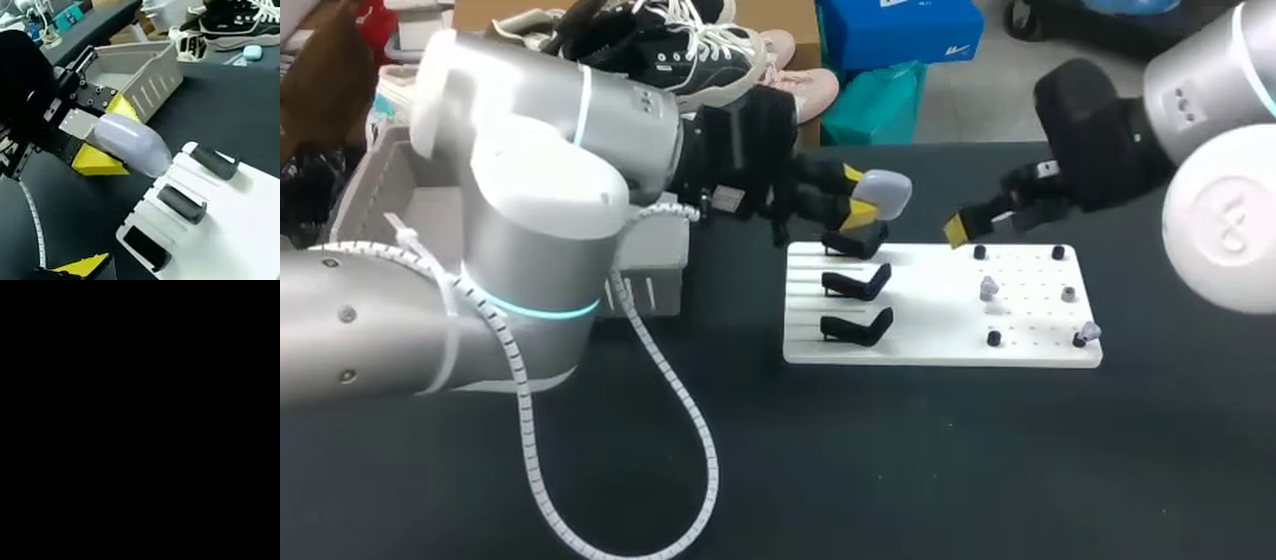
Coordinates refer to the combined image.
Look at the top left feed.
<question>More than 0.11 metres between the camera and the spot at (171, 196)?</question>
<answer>Yes</answer>
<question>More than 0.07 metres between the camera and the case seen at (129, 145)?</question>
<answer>Yes</answer>
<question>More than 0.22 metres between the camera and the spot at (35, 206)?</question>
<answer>Yes</answer>
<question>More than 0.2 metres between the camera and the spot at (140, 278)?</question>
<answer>Yes</answer>
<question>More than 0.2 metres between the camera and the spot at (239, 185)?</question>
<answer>Yes</answer>
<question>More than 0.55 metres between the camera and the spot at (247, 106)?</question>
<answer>No</answer>
